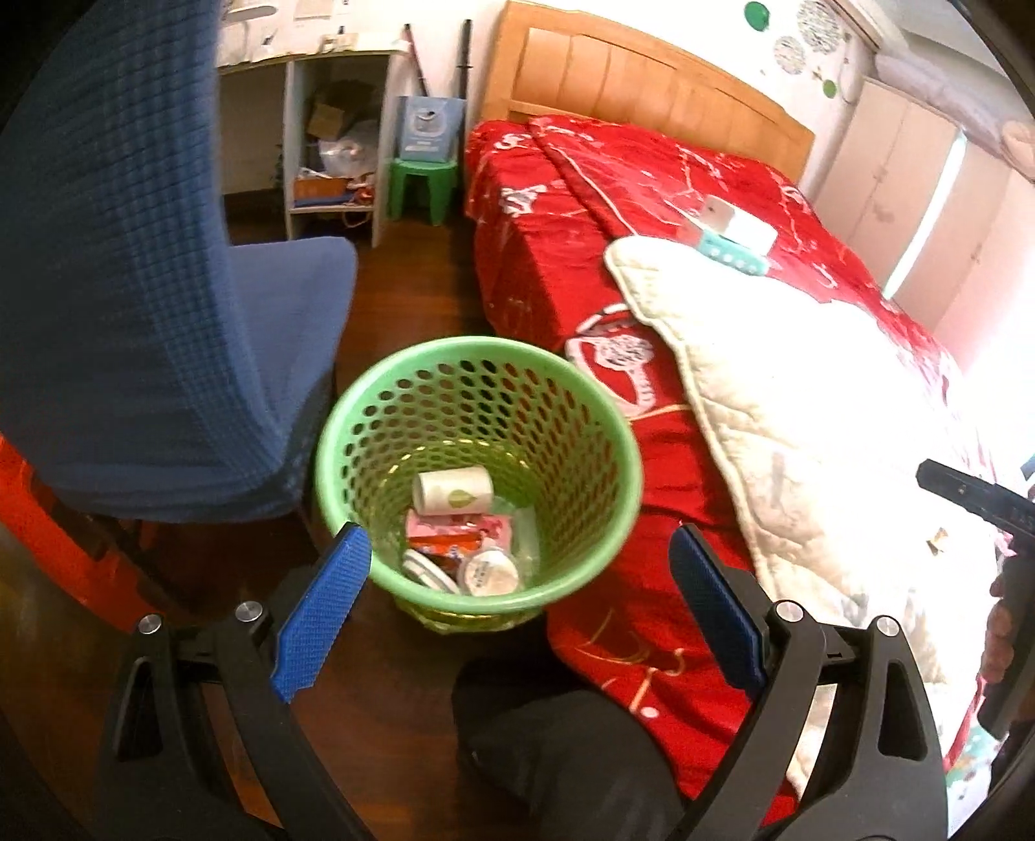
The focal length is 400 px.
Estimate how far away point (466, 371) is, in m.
0.415
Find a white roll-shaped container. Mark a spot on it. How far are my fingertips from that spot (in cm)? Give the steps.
Where the fingertips would meet: at (519, 522), depth ≈ 13.1 cm
White roll-shaped container: at (452, 491), depth ≈ 46.0 cm
Ahead = object depth - fingertip depth = 46.0 - 13.1 = 32.9 cm
Right of the fingertips ≈ -8.0 cm
Down from the fingertips ≈ 5.1 cm
Distance = √(ahead² + right² + down²) = √(32.9² + (-8.0)² + 5.1²) = 34.2 cm
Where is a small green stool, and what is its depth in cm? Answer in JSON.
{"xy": [425, 169], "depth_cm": 131.3}
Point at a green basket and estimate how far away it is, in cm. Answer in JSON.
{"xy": [585, 414], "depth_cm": 39.2}
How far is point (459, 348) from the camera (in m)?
0.393
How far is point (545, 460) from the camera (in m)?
0.475
